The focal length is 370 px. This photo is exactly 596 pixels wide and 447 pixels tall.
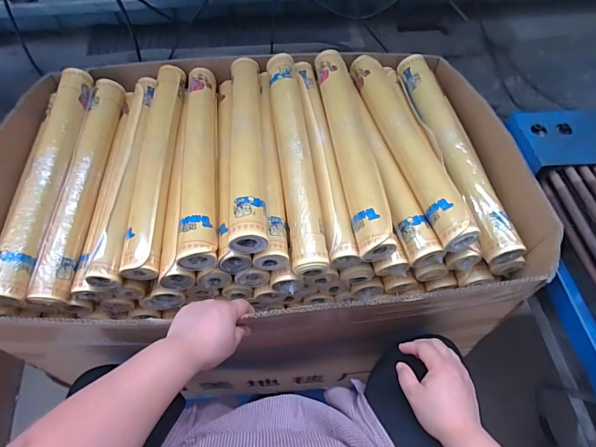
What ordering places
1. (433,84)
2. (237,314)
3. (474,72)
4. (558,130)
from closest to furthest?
(237,314) → (558,130) → (433,84) → (474,72)

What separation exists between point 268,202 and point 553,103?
165.1cm

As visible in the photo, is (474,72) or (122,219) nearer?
(122,219)

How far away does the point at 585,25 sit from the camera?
148.4 centimetres

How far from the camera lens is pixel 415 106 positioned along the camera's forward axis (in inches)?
32.30

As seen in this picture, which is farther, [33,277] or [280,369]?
[280,369]

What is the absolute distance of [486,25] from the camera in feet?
4.77

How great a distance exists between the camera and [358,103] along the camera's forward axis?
841 mm

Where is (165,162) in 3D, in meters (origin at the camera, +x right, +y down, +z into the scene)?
(-0.265, -0.121, 0.729)

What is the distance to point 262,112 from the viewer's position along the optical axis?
795mm

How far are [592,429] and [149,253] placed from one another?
925 mm

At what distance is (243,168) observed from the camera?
652 mm

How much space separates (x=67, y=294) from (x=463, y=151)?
2.603 feet

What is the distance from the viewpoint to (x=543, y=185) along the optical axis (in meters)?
0.68

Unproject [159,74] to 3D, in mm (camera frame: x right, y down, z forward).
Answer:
(-318, -343, 839)

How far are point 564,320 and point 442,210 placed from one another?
0.27 meters

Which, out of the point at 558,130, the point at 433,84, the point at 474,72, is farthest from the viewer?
the point at 474,72

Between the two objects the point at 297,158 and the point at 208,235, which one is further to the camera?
the point at 297,158

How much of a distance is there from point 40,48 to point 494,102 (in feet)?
6.08

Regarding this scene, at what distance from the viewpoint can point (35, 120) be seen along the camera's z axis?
31.03 inches

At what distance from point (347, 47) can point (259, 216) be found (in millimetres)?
1129

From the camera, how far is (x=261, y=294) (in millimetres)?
708

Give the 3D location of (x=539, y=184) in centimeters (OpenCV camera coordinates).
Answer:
(44.0, -7.2, 68.2)
